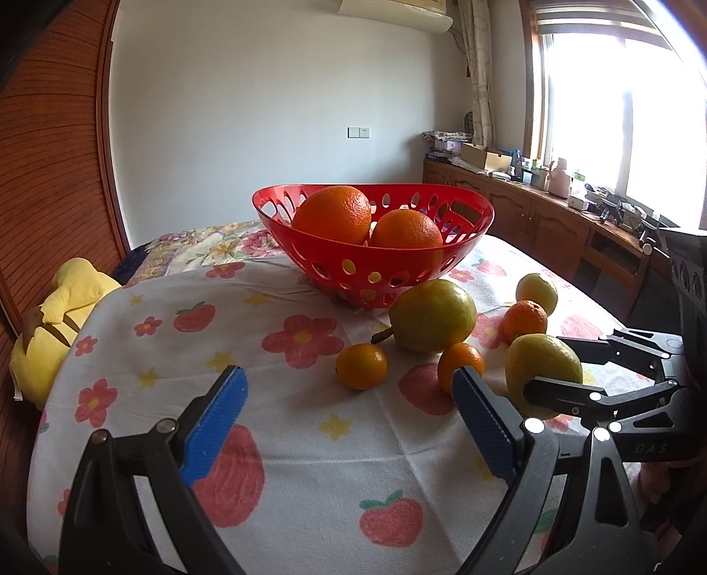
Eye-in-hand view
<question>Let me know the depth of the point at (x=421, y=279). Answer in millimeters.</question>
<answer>211 millimeters</answer>
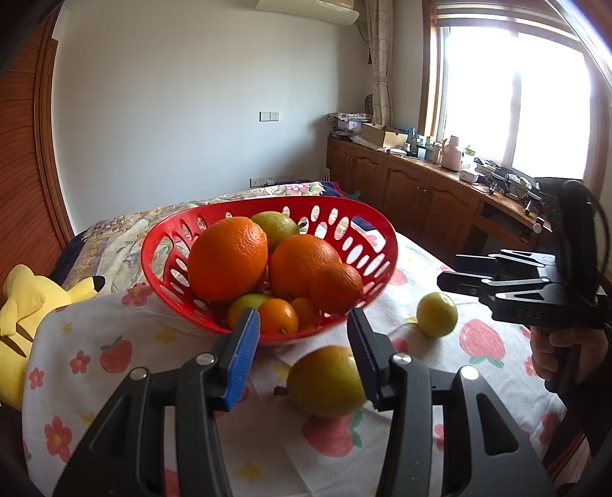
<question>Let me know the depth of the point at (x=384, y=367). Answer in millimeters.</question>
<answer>71 millimeters</answer>
